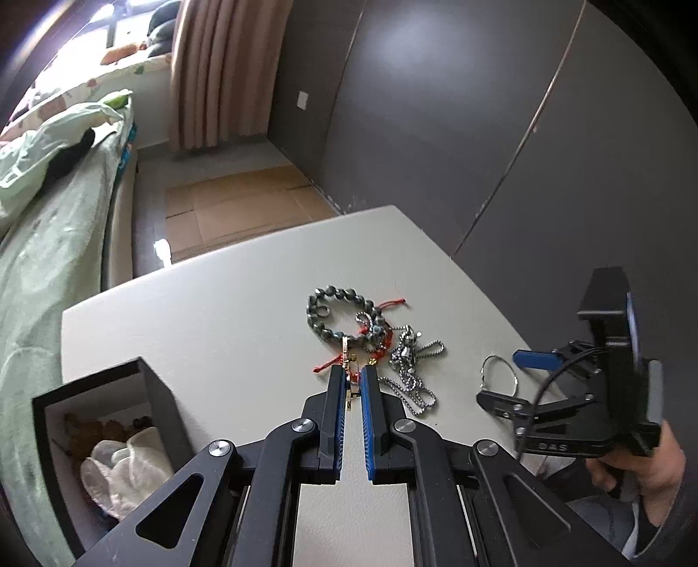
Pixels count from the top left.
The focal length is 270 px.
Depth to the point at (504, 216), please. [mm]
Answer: 534 mm from the camera.
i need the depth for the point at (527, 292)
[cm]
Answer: That's 54.6 cm.
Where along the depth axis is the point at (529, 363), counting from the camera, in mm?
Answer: Roughly 228 mm.
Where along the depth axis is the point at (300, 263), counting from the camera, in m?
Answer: 0.256 m from the camera.
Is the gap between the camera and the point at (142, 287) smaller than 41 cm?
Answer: Yes
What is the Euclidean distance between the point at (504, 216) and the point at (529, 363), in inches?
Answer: Around 17.4 in.
